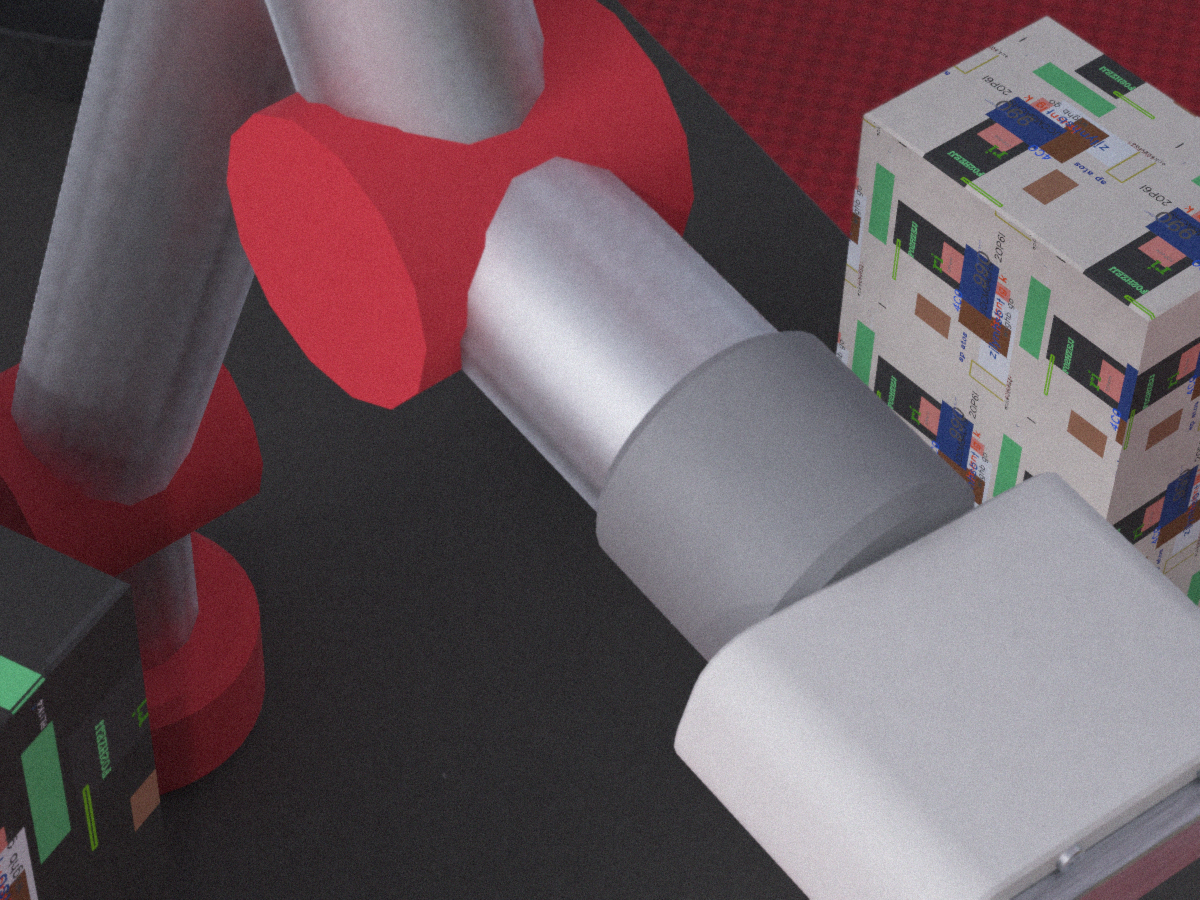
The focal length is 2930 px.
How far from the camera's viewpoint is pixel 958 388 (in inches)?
30.08

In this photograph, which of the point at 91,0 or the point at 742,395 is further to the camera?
the point at 91,0

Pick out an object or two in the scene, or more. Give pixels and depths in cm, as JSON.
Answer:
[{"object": "box", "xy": [1039, 282], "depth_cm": 71.7}]

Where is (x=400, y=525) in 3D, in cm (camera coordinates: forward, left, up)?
(85.1, 5.8, -2.2)

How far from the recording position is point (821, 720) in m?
0.453

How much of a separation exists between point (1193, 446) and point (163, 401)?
26.5cm

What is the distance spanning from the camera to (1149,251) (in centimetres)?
70.7

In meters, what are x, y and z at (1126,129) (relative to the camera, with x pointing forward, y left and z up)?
(0.739, -0.133, 0.081)

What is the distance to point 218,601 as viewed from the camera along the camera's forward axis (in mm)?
782

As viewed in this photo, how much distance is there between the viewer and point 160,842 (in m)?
0.636

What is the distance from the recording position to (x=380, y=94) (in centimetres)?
50.6

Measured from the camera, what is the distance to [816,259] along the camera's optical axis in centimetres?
93.6

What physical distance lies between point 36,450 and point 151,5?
188 mm

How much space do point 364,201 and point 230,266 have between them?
119 millimetres

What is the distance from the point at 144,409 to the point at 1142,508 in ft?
0.847

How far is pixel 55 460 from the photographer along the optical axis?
693 millimetres

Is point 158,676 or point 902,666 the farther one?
point 158,676

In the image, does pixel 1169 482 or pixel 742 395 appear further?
pixel 1169 482
